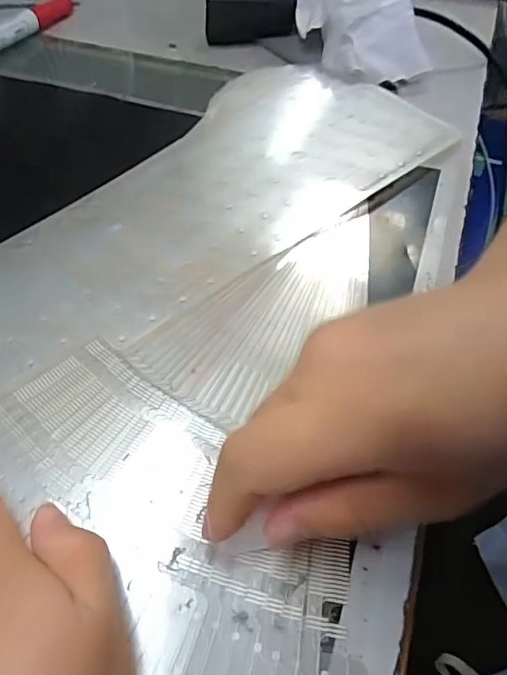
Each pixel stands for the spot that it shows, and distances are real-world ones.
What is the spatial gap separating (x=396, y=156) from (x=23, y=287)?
24.1 cm

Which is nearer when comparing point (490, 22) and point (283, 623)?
point (283, 623)

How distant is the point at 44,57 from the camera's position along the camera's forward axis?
0.418 m

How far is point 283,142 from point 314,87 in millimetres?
73

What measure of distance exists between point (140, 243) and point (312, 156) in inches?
5.08

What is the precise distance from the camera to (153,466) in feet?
0.634

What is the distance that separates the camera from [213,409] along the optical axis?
0.701 feet

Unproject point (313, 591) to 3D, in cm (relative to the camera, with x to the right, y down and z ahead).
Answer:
(2.1, 9.5, 17.6)

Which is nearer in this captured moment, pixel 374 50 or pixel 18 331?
pixel 18 331

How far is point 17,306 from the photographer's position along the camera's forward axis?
239 mm

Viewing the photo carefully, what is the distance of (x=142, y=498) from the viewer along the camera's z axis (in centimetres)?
18.5

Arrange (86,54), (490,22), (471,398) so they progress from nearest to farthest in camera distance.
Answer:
(471,398) < (86,54) < (490,22)

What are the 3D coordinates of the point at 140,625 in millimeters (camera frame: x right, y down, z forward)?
(-40, 102, 158)

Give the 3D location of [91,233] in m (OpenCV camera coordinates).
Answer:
(-0.093, -0.056, 0.274)

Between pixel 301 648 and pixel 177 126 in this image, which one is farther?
pixel 177 126

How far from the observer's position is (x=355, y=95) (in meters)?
0.382

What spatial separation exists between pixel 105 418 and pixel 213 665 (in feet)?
0.340

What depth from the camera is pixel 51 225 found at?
278 millimetres

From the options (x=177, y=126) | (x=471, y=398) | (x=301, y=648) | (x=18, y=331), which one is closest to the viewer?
(x=471, y=398)

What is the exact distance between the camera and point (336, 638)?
0.168m

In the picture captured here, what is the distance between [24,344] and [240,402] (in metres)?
0.106

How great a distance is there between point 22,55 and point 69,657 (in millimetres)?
443

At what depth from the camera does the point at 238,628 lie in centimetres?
16.4
